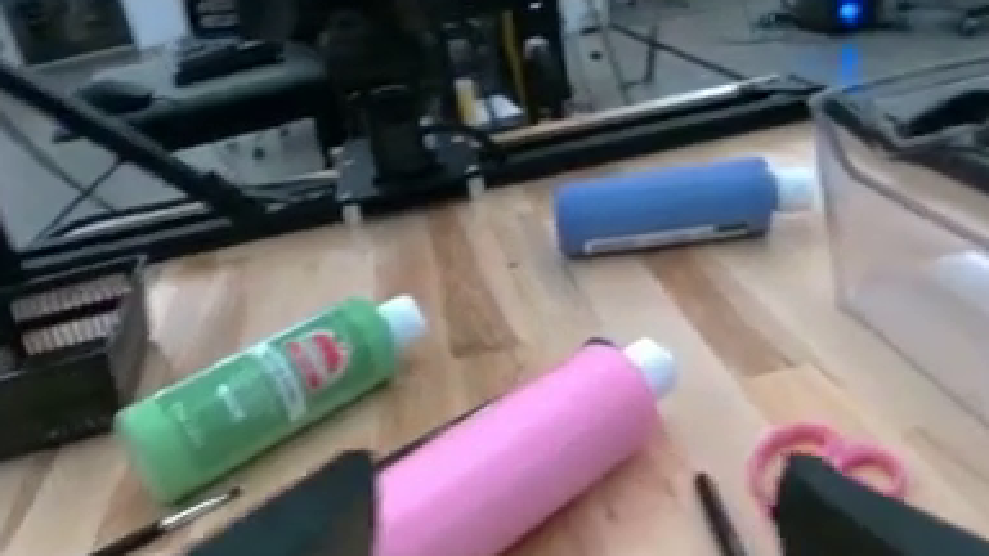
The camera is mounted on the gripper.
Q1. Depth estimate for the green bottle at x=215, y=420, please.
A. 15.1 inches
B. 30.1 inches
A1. A

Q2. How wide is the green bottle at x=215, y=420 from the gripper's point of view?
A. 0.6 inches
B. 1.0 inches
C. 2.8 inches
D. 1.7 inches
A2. D

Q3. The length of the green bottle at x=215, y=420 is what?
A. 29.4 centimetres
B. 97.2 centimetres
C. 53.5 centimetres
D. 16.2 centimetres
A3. D

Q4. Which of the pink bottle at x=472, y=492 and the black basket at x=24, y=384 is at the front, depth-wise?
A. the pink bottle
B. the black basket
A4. A

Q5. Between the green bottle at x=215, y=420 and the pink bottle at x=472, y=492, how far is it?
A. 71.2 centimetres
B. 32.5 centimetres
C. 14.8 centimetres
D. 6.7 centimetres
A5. C

